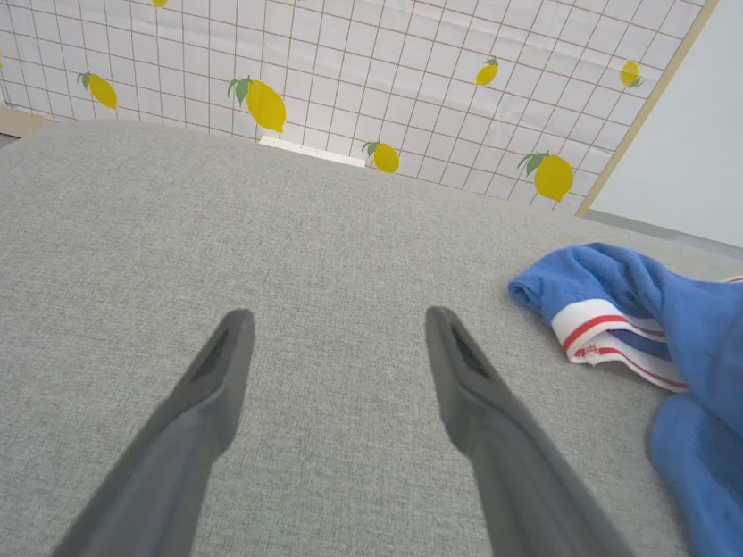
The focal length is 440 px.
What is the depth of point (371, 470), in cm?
17.4
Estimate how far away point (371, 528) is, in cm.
15.9
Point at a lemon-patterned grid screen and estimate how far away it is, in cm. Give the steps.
Position in the image: (324, 75)
Opposite edges: (3, 98), (653, 98)
Apparent size = 653 − 3 = 650 px
Real size ≈ 127.9 cm
Distance = focal length × real size ÷ apparent size = 440 × 127.9 ÷ 650 = 86.6 cm
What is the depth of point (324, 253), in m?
0.271
